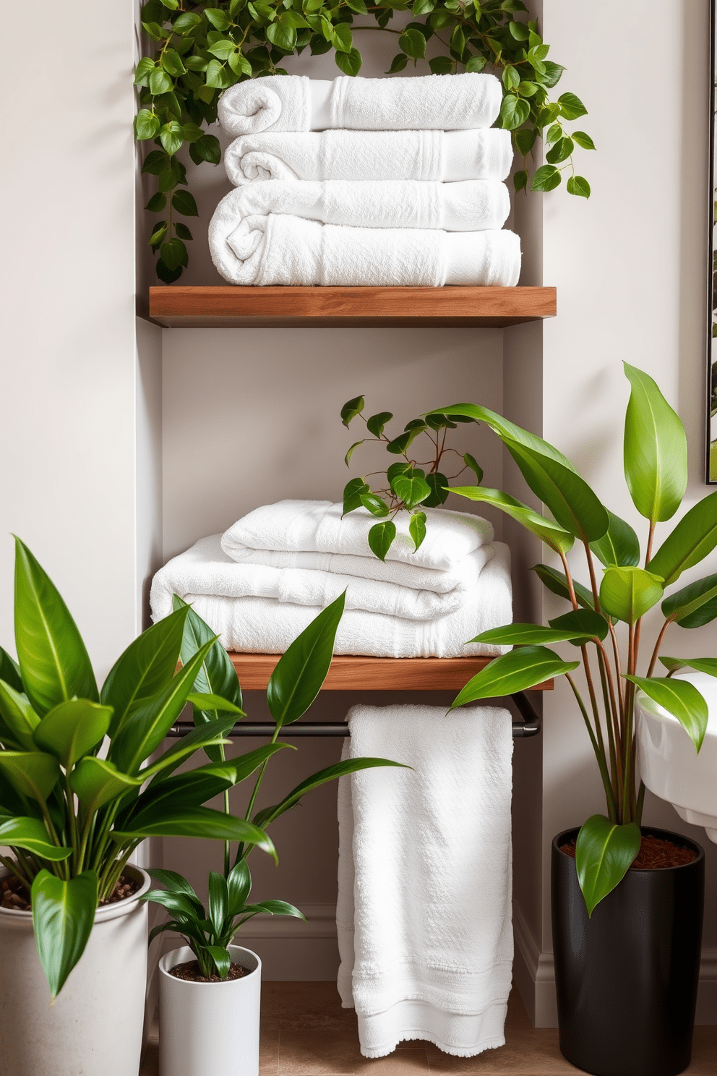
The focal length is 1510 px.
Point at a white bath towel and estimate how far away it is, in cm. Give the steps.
Pixel: (354, 625)
Edges: (150, 596), (509, 622)
Apparent span = sqrt((509 - 150)^2 + (622 - 596)^2) = 360 px
Actual span: about 41.8 cm
Depth = focal length * actual span / apparent span = 1510 * 41.8 / 360 = 175.3 cm
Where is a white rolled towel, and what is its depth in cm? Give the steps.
Pixel: (356, 254)
Edges: (209, 246), (520, 262)
Apparent span = sqrt((520 - 209)^2 + (262 - 246)^2) = 311 px
Actual span: about 35.8 cm
Depth = focal length * actual span / apparent span = 1510 * 35.8 / 311 = 173.8 cm
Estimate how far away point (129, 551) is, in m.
1.773
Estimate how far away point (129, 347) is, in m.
1.756
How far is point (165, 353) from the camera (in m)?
1.994
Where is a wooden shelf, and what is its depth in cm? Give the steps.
Pixel: (350, 306)
Edges: (149, 309), (553, 306)
Apparent span = sqrt((553 - 149)^2 + (309 - 306)^2) = 404 px
Actual span: about 46.4 cm
Depth = focal length * actual span / apparent span = 1510 * 46.4 / 404 = 173.4 cm
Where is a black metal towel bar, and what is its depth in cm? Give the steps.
Pixel: (344, 729)
Edges: (170, 733), (538, 716)
Apparent span = sqrt((538 - 170)^2 + (733 - 716)^2) = 368 px
Actual span: about 43.6 cm
Depth = focal length * actual span / apparent span = 1510 * 43.6 / 368 = 178.9 cm
